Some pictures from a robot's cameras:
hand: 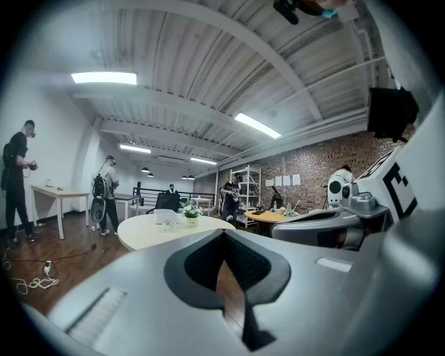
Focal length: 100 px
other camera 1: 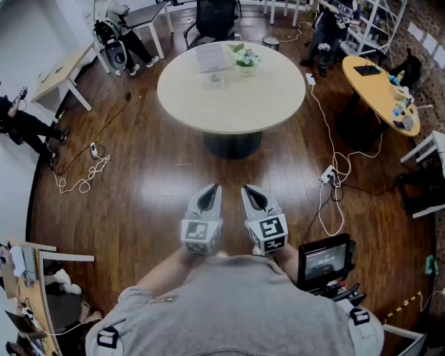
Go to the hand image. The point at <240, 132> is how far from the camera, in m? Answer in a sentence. The distance from the camera to the point at <240, 132> is 2.70 m.
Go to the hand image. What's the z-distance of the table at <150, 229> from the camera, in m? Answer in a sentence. The camera sees the table at <150, 229> at a depth of 0.65 m.
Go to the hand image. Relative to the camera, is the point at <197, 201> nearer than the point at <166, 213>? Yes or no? no
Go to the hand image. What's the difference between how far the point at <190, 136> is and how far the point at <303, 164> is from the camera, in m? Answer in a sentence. The point at <190, 136> is more remote from the camera than the point at <303, 164> by 1.17 m.
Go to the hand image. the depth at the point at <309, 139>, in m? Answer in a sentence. The point at <309, 139> is at a depth of 2.20 m.
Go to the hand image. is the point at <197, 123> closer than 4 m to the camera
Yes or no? yes
